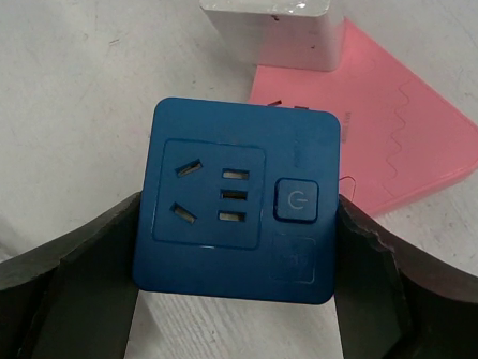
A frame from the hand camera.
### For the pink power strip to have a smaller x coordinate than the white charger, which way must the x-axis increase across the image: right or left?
Left.

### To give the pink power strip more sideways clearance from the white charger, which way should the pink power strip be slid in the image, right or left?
Right.

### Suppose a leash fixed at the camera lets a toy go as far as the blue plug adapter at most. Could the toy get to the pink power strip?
No.

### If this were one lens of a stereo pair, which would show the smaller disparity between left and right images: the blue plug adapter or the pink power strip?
The pink power strip.

